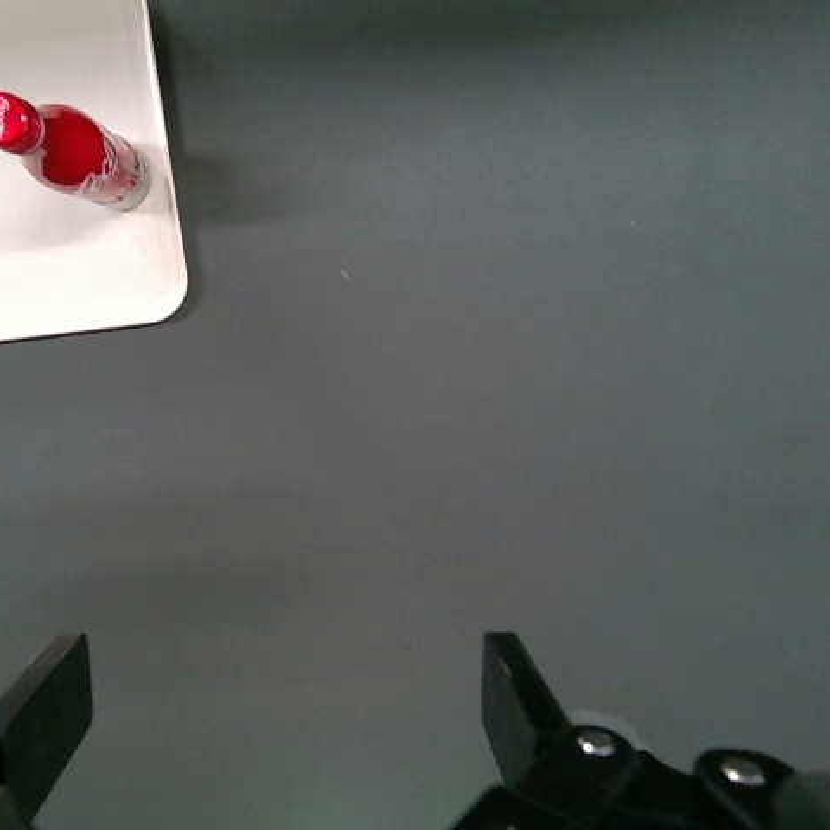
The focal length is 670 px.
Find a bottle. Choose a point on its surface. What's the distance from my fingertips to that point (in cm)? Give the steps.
Where the fingertips would meet: at (279, 644), depth ≈ 15.5 cm
Bottle: at (64, 147), depth ≈ 38.6 cm
Forward = object depth − fingertip depth = 38.6 − 15.5 = 23.1 cm
Right of the fingertips ≈ -14.0 cm
Down from the fingertips ≈ -21.0 cm
Straight-line distance = √(forward² + right² + down²) = √(23.1² + (-14.0)² + (-21.0)²) = 34.2 cm
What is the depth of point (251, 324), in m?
0.546
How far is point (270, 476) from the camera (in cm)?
56.9
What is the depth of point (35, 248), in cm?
53.3
